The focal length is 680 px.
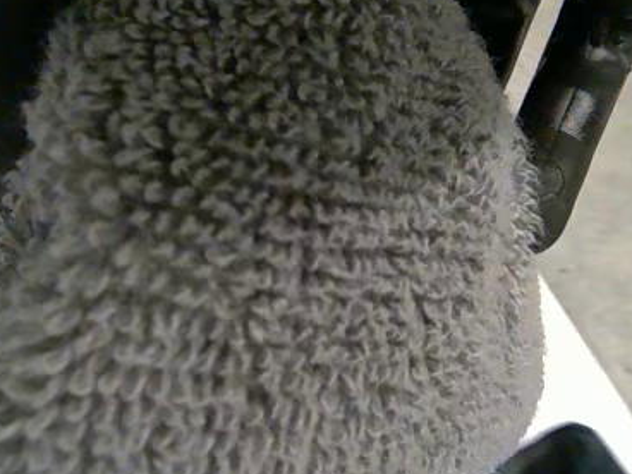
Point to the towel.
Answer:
(249, 255)

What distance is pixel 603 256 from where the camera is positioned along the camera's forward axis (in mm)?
555

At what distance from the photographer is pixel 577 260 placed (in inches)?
22.22

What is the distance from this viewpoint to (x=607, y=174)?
54.5cm

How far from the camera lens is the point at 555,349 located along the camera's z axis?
1.501ft

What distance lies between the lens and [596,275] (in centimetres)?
56.0

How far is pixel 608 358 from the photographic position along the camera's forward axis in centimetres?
56.4
